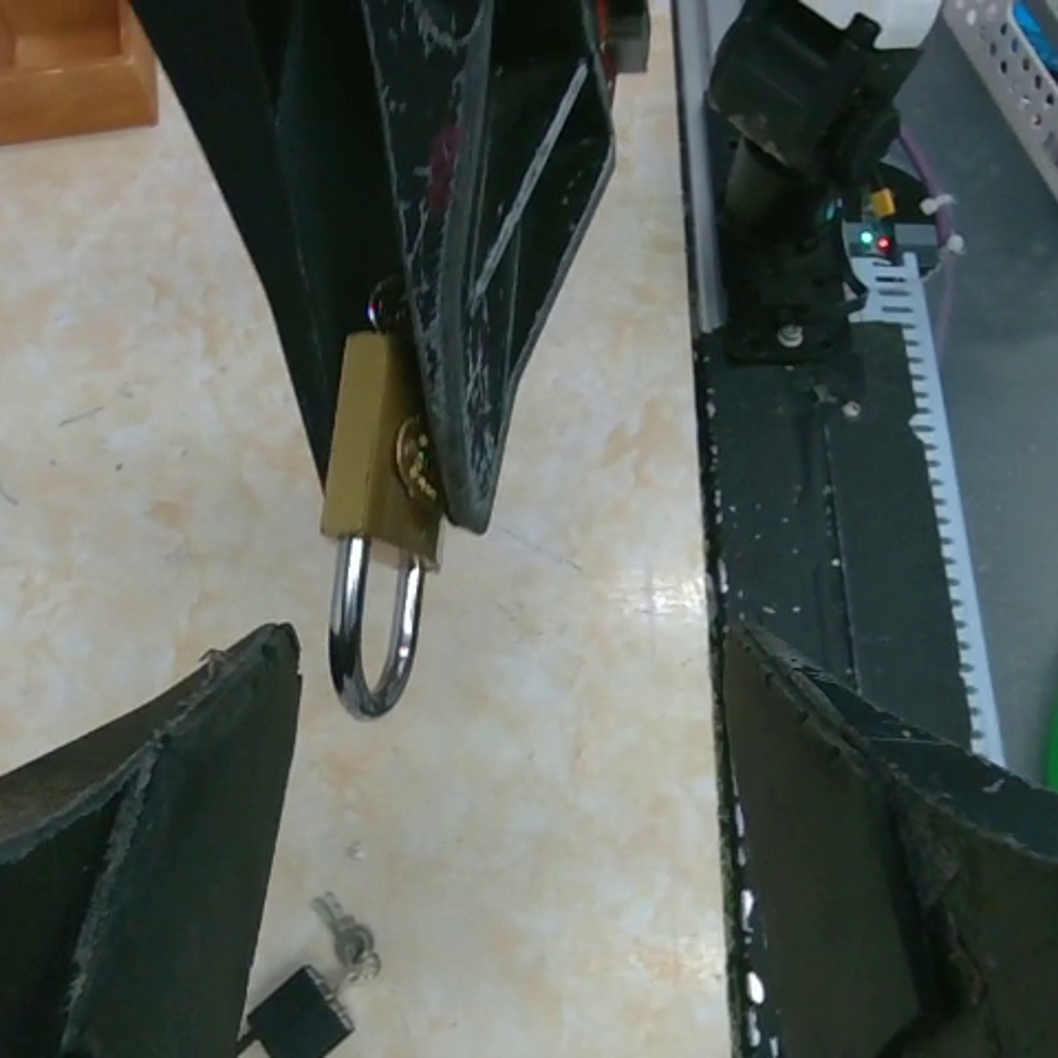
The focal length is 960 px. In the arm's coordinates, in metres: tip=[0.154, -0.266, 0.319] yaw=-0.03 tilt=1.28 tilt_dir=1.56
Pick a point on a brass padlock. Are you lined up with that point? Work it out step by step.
Brass padlock: pixel (380, 472)
Spot straight below the gripper: (538, 840)
Gap right in the image ≈ -0.019 m
Gap up in the image ≈ 0.022 m
Image right, in the arm's axes = (cos(yaw), sin(yaw)) = (cos(-0.03), sin(-0.03)) = (1.000, -0.030)
Image up, in the arm's axes = (-sin(yaw), cos(yaw)) = (0.030, 1.000)
Move = gap right * image right + gap up * image up = -0.019 * (1.000, -0.030) + 0.022 * (0.030, 1.000) = (-0.018, 0.023) m
Goal = tip + move = (0.154, -0.266) + (-0.018, 0.023) = (0.136, -0.243) m
Distance to move = sqrt((-0.018)^2 + 0.023^2) = 0.029 m
Lined up (within 0.02 m)? 0.029 >= 0.02, so no
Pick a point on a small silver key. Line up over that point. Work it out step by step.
Small silver key: pixel (353, 942)
Spot straight below the gripper: (538, 840)
Gap right in the image ≈ -0.082 m
Gap up in the image ≈ -0.043 m
Image right, in the arm's axes = (cos(yaw), sin(yaw)) = (cos(-0.03), sin(-0.03)) = (1.000, -0.030)
Image up, in the arm's axes = (-sin(yaw), cos(yaw)) = (0.030, 1.000)
Move = gap right * image right + gap up * image up = -0.082 * (1.000, -0.030) + (-0.043) * (0.030, 1.000) = (-0.083, -0.041) m
Goal = tip + move = (0.154, -0.266) + (-0.083, -0.041) = (0.071, -0.307) m
Distance to move = sqrt((-0.083)^2 + (-0.041)^2) = 0.093 m
Lined up to begin with (within 0.02 m)? 0.093 >= 0.02, so no
